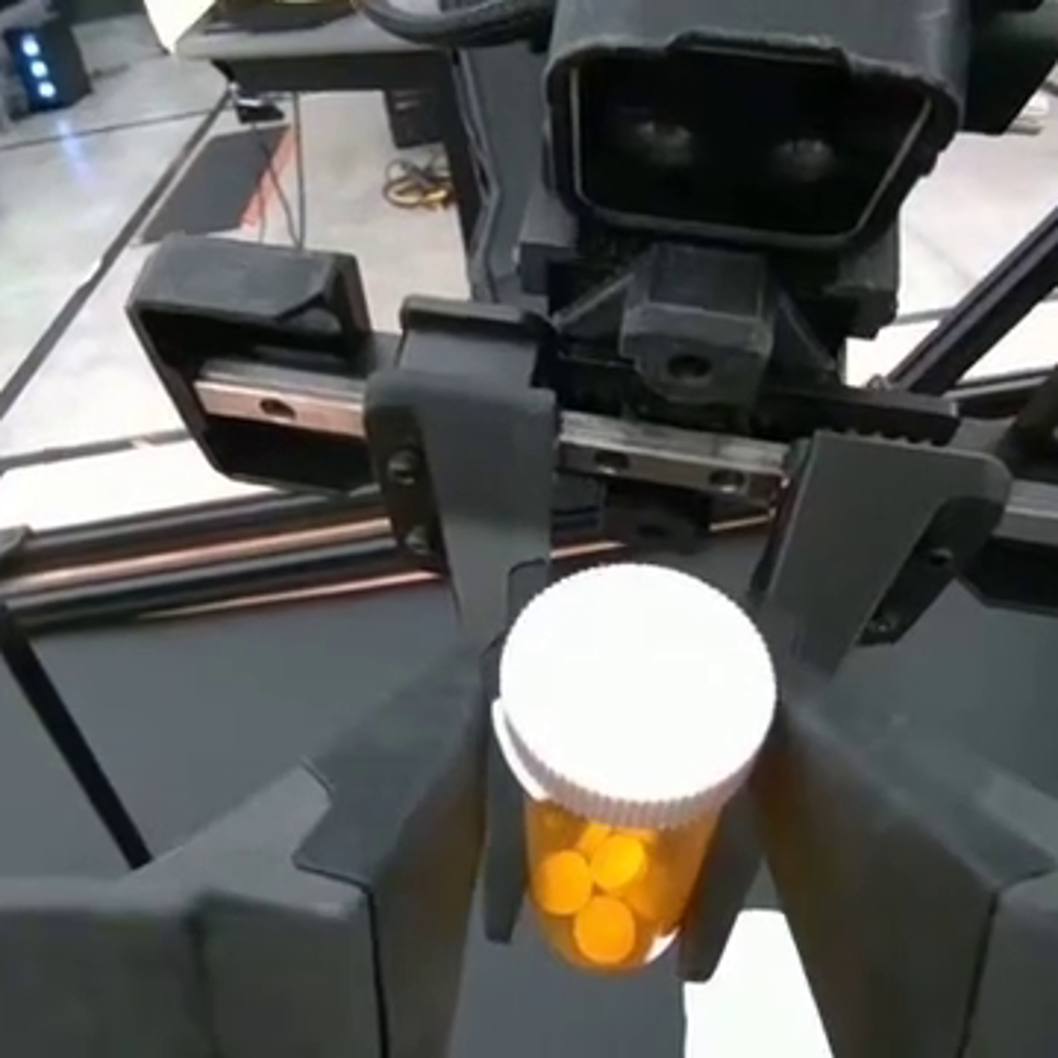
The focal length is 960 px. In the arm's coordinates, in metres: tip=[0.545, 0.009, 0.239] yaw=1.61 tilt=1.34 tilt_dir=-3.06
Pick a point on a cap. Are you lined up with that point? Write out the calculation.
Cap: pixel (639, 689)
Going straight down, the gripper lands at: (610, 705)
Gap right in the picture ~ 0.002 m
Gap up in the picture ~ -0.013 m
Picture right, in the arm's axes = (cos(yaw), sin(yaw)) = (cos(1.61), sin(1.61)) = (-0.039, 0.999)
Picture up, in the arm's axes = (-sin(yaw), cos(yaw)) = (-0.999, -0.039)
Move = gap right * picture right + gap up * picture up = 0.002 * (-0.039, 0.999) + (-0.013) * (-0.999, -0.039) = (0.013, 0.003) m
Target = tip + move = (0.545, 0.009) + (0.013, 0.003) = (0.558, 0.012) m
Distance to move = sqrt(0.013**2 + 0.003**2) = 0.013 m
Lined up (within 0.02 m)? 0.013 < 0.02, so yes
